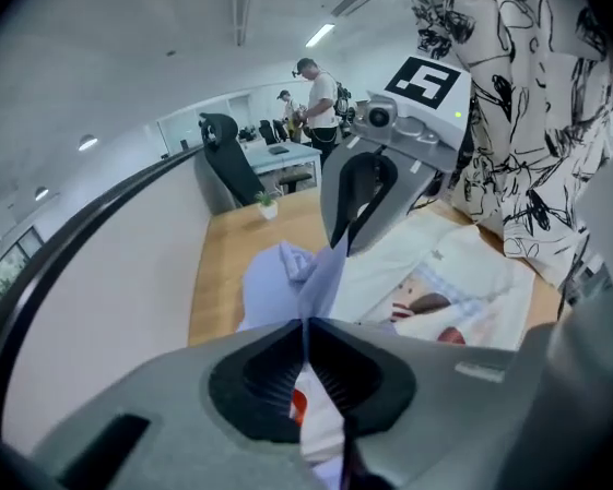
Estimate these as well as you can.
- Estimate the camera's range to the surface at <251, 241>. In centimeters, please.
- 43.8cm.
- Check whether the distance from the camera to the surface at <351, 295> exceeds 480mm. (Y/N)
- N.
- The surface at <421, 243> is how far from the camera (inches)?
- 13.7in.
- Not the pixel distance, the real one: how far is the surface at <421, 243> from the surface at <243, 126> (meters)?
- 5.632m.
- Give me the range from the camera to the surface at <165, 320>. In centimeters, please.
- 20.5cm.
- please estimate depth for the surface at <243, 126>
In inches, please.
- 161.7in.
